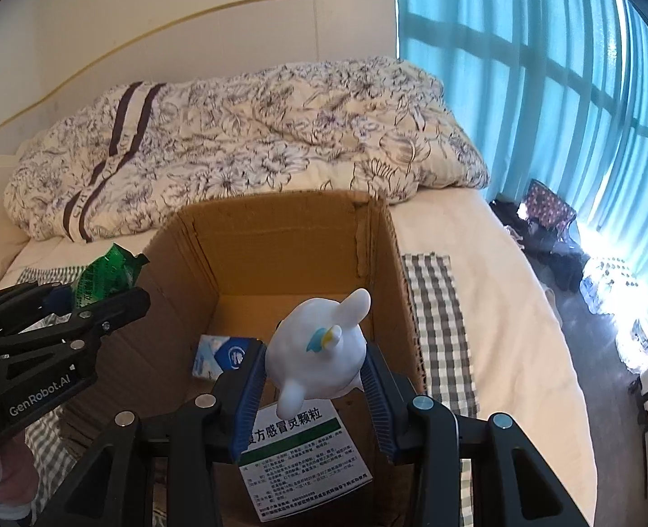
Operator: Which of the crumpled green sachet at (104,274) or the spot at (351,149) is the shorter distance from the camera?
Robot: crumpled green sachet at (104,274)
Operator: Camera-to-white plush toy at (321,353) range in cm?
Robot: 9.2
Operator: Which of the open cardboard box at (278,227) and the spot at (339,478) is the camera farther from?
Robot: open cardboard box at (278,227)
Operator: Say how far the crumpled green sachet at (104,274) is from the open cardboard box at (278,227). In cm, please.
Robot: 19.4
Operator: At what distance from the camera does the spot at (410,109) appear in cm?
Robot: 52.8
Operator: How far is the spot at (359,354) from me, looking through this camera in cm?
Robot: 10.0
